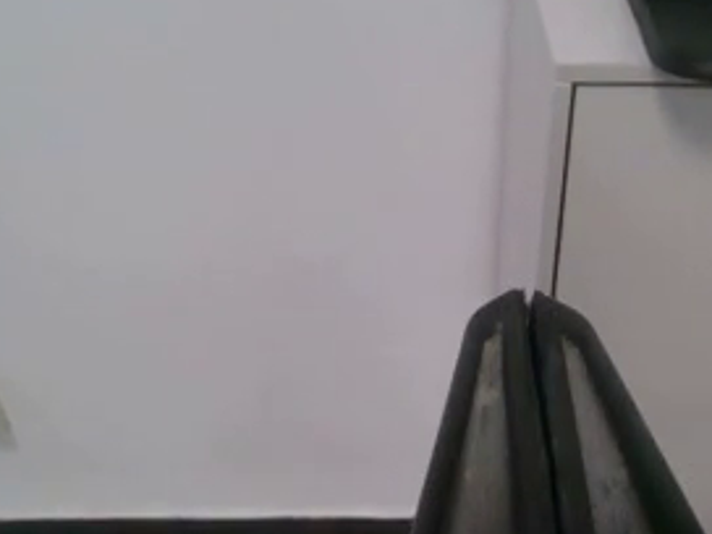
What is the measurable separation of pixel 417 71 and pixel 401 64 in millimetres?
12

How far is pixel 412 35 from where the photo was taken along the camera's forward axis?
57.9 cm

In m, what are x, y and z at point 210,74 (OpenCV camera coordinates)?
(-0.097, -0.127, 0.600)

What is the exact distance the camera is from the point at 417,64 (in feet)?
1.927

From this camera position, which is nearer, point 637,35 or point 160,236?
point 637,35

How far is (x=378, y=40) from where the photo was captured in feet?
1.912

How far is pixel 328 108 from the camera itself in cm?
60.9

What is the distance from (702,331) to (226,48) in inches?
14.12

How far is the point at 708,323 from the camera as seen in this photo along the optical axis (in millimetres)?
407

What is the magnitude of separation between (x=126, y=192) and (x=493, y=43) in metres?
0.284

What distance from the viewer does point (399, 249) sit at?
2.180 feet

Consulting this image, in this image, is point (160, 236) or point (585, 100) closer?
point (585, 100)

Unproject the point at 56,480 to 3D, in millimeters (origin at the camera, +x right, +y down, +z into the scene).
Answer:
(-286, 205, 829)

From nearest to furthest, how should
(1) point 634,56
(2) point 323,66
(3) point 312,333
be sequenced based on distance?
(1) point 634,56
(2) point 323,66
(3) point 312,333

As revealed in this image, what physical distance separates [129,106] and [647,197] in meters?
0.382

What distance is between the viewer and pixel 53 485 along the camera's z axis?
834mm

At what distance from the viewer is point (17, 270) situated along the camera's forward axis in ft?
2.278

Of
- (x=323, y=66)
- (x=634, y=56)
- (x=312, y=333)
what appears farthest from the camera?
(x=312, y=333)

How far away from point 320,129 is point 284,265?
4.64 inches

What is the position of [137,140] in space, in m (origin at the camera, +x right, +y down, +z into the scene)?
(-0.152, -0.087, 0.628)

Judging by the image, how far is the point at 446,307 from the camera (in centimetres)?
68.9

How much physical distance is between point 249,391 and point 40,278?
0.190 m
